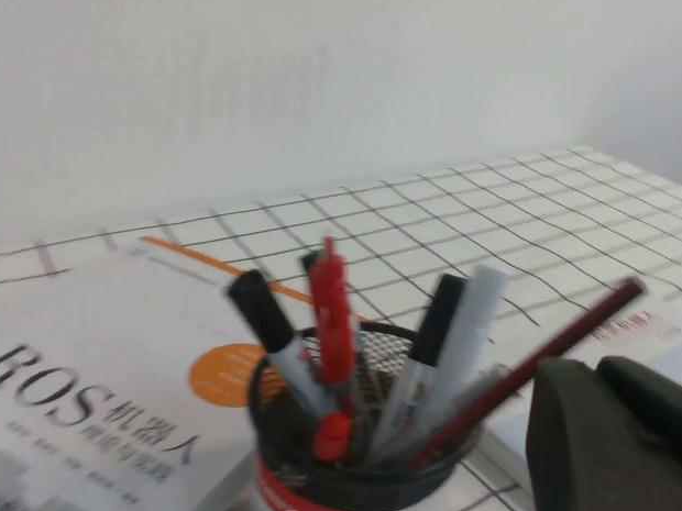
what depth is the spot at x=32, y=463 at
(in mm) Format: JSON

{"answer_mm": 284}

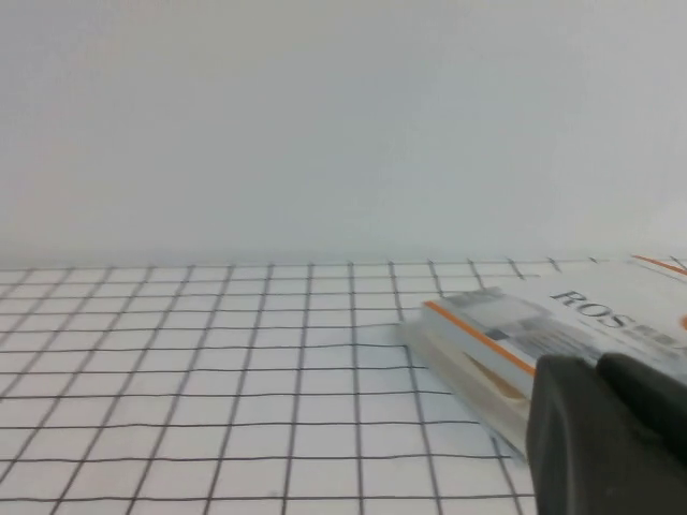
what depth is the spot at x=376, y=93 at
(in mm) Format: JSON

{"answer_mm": 681}

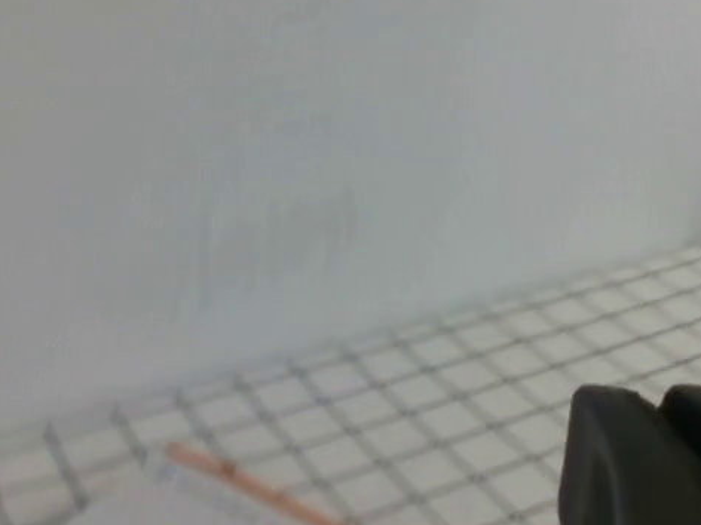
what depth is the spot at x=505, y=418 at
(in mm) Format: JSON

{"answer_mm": 631}

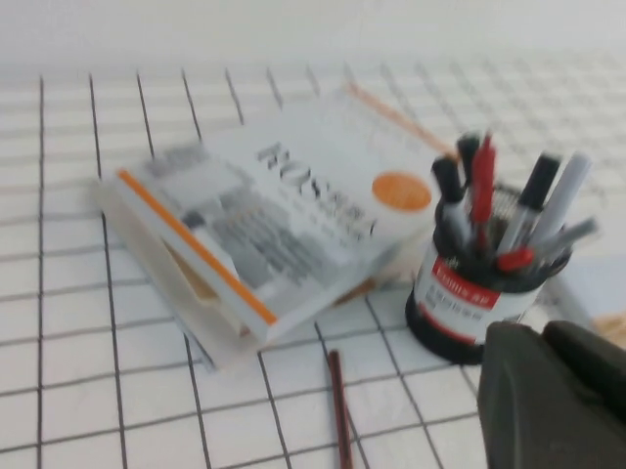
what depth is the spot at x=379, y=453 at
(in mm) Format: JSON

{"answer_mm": 370}

